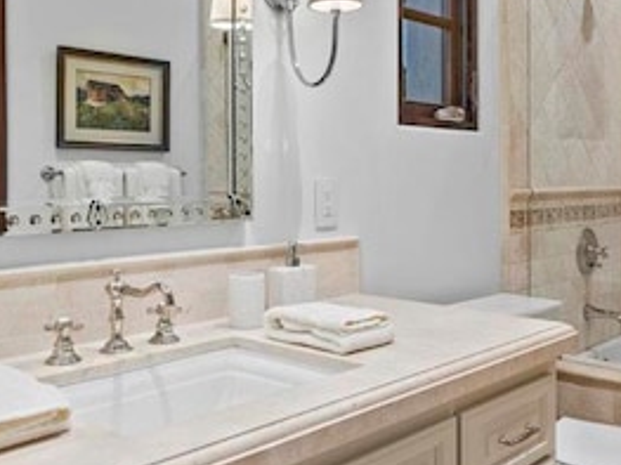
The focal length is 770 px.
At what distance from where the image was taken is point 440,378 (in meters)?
1.20

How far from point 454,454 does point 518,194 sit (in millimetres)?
1604

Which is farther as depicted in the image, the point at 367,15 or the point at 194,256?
the point at 367,15

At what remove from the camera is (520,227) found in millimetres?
2735

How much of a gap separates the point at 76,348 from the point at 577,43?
2.27 meters

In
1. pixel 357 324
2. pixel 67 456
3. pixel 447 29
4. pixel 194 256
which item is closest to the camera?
pixel 67 456

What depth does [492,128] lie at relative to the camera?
8.61 ft

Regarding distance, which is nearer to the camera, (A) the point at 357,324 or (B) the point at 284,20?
(A) the point at 357,324

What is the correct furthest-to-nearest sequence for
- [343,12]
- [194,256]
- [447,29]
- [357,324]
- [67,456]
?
[447,29], [343,12], [194,256], [357,324], [67,456]

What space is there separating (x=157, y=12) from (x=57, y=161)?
377 millimetres

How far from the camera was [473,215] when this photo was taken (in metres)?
2.55

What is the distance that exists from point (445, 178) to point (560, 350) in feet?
3.38

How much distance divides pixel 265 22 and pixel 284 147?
303 mm

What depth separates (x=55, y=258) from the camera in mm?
1502

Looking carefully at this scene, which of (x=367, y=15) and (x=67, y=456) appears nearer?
(x=67, y=456)

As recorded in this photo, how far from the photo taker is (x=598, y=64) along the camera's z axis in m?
2.97

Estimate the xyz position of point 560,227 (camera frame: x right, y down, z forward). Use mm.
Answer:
(969, -20, 2893)

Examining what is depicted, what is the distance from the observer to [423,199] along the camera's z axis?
233 cm

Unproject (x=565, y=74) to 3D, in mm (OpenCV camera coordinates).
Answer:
(1002, -620, 2891)

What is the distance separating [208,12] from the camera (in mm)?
1697

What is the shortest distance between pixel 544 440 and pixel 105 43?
1163 millimetres

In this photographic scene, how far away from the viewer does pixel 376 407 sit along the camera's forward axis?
109 centimetres

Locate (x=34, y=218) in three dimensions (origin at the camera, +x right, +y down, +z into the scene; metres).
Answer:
(-0.49, -0.03, 1.46)
